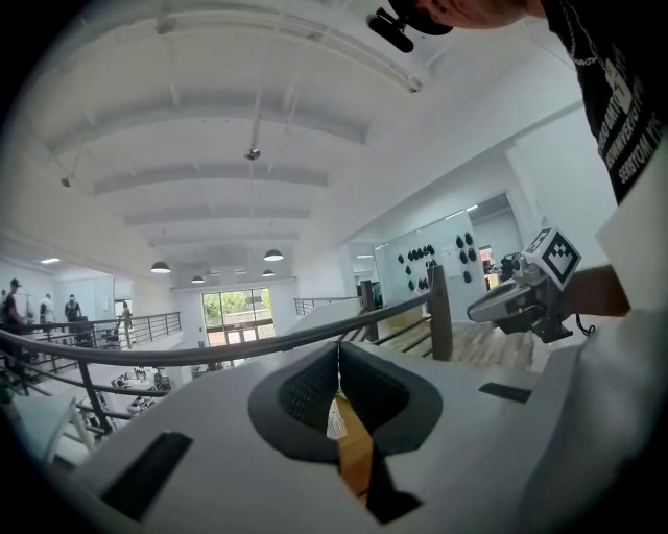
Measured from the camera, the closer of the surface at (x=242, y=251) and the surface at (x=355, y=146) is the surface at (x=355, y=146).
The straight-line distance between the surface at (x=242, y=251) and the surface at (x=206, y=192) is 3.12 m.
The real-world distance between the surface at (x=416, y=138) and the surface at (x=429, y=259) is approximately 2.78 m.
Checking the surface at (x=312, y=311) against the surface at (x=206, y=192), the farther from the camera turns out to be the surface at (x=206, y=192).
